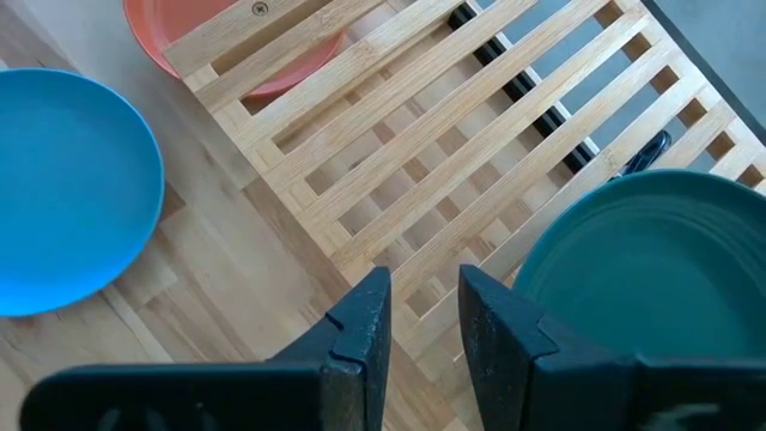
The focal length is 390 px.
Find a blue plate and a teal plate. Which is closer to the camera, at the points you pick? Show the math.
Blue plate: at (80, 159), depth: about 33.5 cm
Teal plate: at (644, 268), depth: about 19.6 cm
Compare the depths: 19.6 < 33.5
Closer to the camera: teal plate
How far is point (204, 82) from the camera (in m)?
0.199
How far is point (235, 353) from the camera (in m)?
0.337
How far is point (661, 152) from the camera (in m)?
0.240
